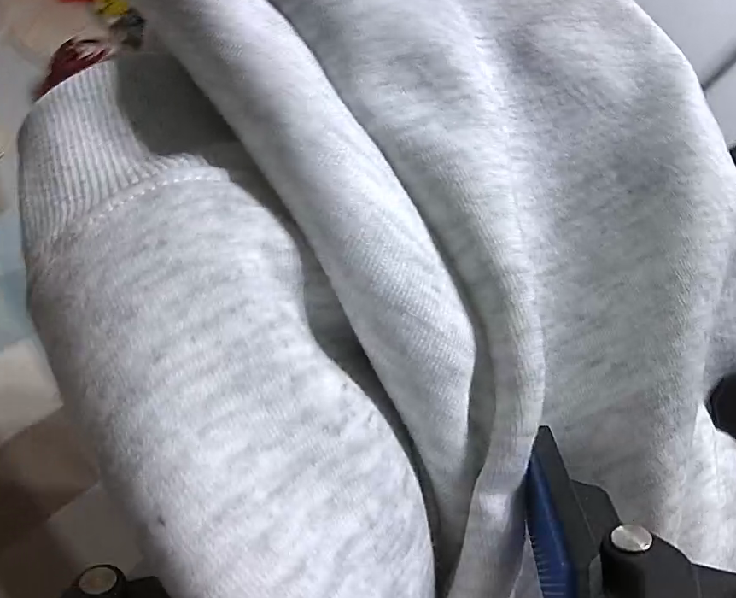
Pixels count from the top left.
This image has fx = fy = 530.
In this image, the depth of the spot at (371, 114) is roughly 100 mm.
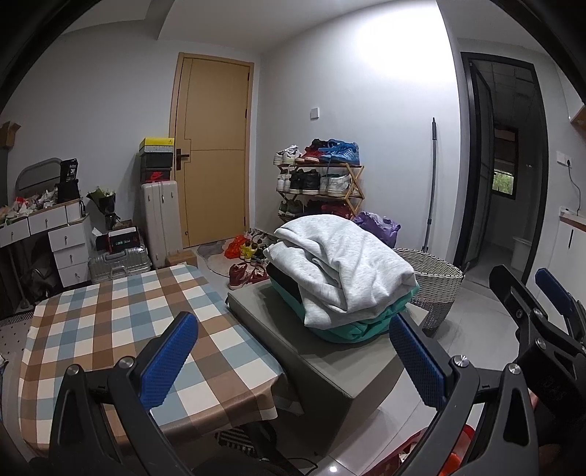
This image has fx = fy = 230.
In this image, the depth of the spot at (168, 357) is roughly 74 mm.
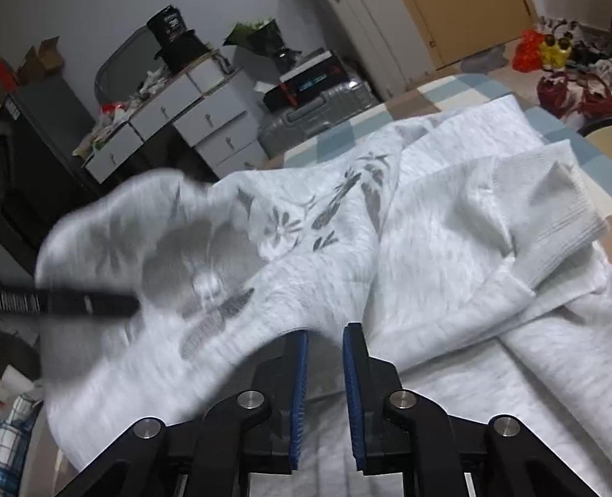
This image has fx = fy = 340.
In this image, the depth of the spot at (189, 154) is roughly 1658 mm.
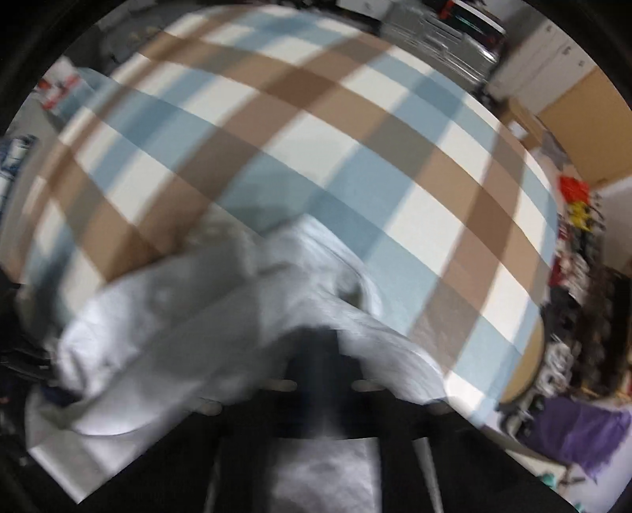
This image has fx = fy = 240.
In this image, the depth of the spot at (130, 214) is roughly 166 mm.
